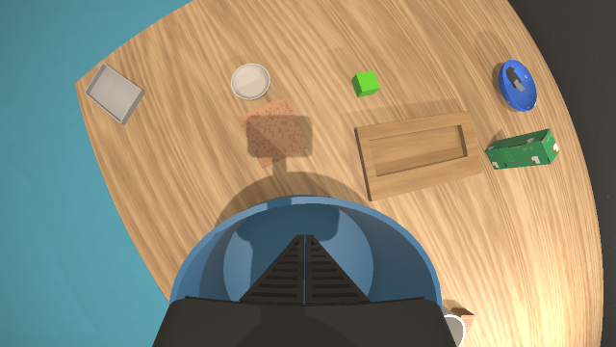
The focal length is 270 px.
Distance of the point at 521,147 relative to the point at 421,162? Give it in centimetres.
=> 15 cm
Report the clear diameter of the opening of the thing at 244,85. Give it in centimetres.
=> 5 cm
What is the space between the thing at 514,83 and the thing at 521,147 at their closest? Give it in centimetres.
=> 6 cm
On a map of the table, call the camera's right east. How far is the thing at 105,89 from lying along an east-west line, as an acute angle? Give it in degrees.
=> 33°
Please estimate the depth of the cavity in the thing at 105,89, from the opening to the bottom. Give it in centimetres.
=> 1 cm
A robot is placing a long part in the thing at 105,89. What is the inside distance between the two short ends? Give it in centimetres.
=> 10 cm
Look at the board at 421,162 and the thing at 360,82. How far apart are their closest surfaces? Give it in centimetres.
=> 4 cm
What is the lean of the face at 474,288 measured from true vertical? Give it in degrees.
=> 90°
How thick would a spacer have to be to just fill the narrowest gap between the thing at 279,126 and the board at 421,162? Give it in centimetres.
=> 6 cm
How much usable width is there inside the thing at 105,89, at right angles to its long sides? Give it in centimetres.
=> 5 cm
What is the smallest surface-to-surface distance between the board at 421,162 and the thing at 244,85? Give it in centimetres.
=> 12 cm
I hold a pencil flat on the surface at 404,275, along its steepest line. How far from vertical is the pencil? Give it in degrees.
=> 1°
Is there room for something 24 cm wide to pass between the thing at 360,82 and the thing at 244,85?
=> no
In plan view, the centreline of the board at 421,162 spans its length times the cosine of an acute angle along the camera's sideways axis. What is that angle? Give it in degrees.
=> 11°
